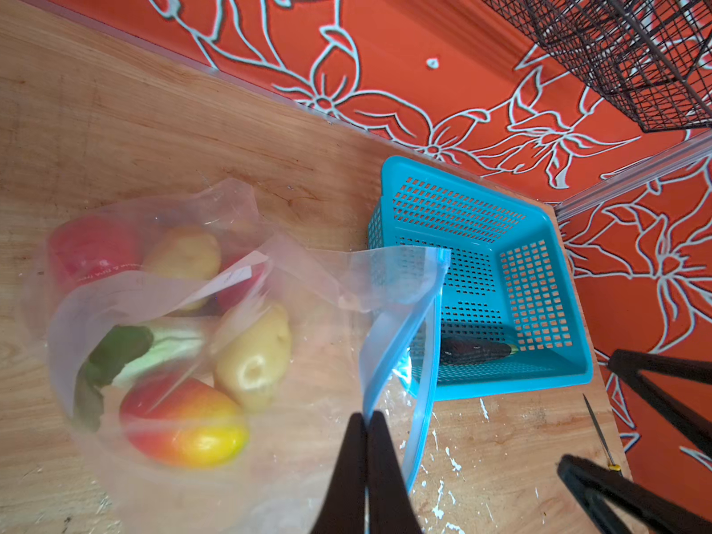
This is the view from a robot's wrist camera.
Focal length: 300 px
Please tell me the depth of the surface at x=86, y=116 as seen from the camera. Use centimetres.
31.6 centimetres
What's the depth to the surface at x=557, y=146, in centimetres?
58.9 centimetres
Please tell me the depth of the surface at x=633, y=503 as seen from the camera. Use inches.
4.9 inches
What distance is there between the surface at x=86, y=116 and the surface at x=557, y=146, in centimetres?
74.9 centimetres
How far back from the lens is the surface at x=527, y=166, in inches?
25.3 inches
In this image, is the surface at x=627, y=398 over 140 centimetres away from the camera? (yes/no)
No
